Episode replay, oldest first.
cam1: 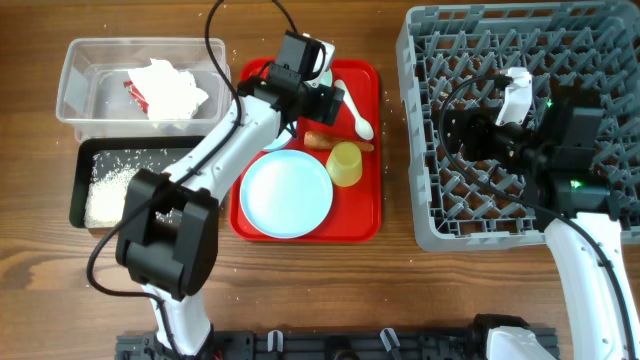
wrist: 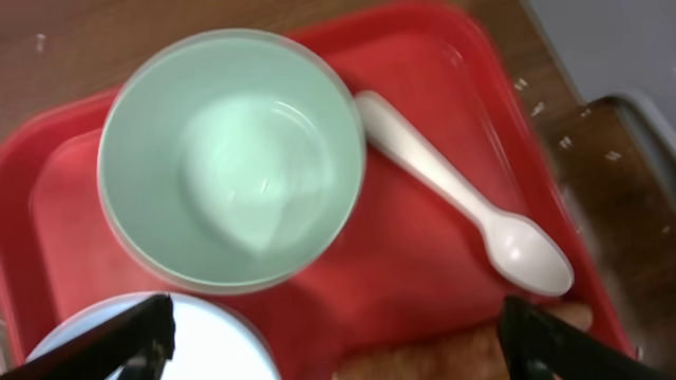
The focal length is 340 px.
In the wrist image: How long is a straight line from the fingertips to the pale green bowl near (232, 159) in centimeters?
About 13.1 centimeters
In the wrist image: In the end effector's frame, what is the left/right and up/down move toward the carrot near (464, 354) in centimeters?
Right: 6.2 centimeters; down: 7.2 centimeters
